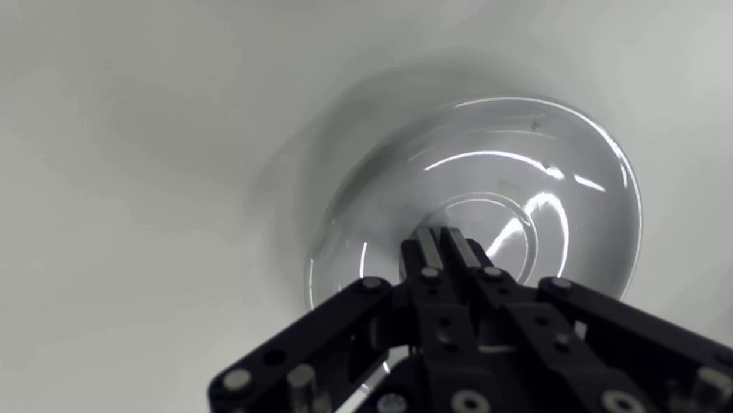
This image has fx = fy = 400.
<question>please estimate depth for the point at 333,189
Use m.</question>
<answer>The point at 333,189 has a depth from the camera of 0.161 meters.</answer>
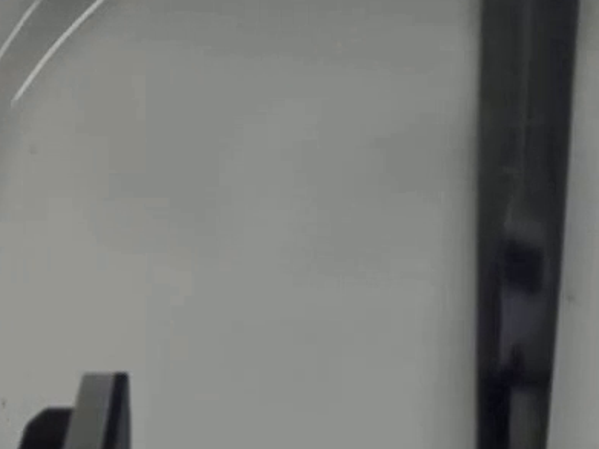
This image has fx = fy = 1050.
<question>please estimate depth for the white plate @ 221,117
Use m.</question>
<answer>The white plate @ 221,117 has a depth from the camera of 0.191 meters.</answer>
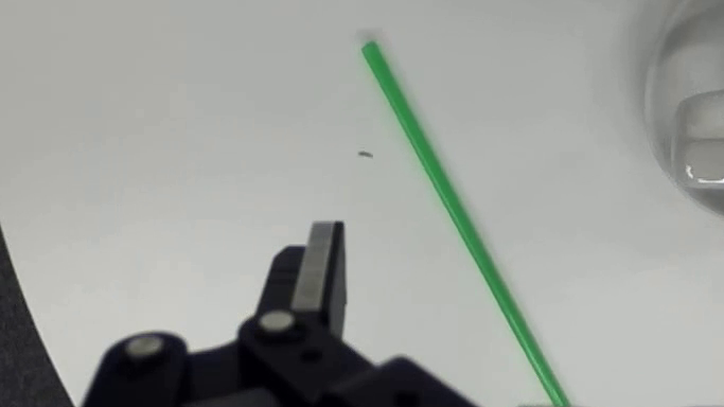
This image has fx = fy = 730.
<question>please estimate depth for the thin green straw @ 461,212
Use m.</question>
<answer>The thin green straw @ 461,212 has a depth from the camera of 0.381 meters.</answer>
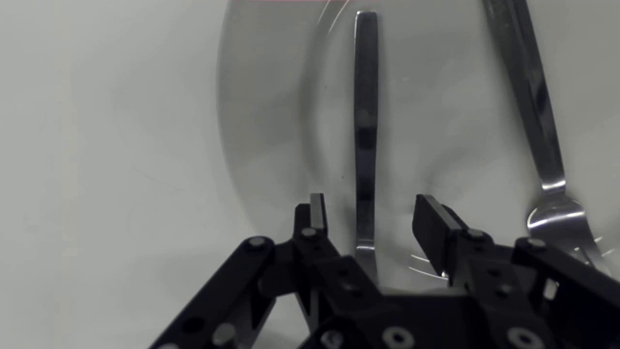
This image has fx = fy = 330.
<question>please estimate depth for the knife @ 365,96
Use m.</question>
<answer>The knife @ 365,96 has a depth from the camera of 0.169 meters.</answer>
